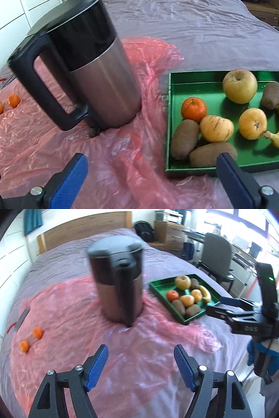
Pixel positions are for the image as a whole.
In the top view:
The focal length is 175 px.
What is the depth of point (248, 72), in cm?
29.1
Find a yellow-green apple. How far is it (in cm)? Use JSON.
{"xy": [239, 86], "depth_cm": 28.4}
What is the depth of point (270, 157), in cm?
22.6
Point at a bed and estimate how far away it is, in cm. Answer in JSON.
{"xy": [185, 9], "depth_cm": 75.3}
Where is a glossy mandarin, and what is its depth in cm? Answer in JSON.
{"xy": [193, 109], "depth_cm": 28.7}
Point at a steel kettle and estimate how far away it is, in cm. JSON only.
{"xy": [100, 77], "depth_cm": 25.6}
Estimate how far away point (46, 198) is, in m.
0.062
